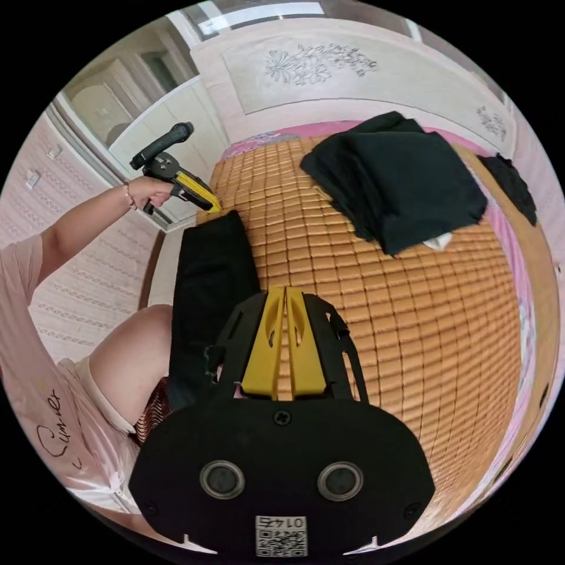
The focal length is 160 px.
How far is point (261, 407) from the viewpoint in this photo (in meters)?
0.047

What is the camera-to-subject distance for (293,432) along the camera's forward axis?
0.040 meters

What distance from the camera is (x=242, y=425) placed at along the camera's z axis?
4.1 cm

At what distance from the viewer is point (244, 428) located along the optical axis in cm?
4.0

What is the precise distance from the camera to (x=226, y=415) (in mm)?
43

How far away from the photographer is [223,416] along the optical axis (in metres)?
0.043

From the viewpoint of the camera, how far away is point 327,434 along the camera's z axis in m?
0.038

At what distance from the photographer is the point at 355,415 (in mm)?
43

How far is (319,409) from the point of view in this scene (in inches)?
1.80
